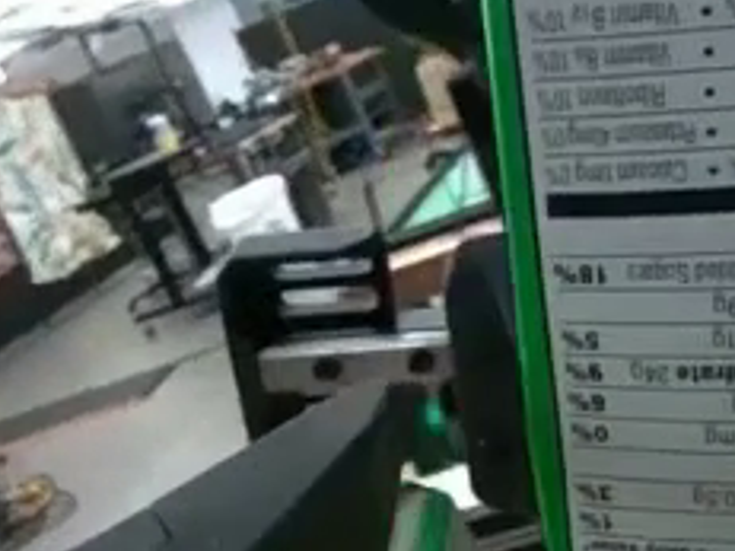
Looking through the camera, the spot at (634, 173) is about 0.087 metres away.
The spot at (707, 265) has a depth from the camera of 0.088 metres.
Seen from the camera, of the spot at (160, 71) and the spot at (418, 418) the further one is the spot at (160, 71).
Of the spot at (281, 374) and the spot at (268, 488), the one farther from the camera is the spot at (281, 374).
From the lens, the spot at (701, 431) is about 0.095 metres away.
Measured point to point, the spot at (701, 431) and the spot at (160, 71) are 5.853 metres apart.
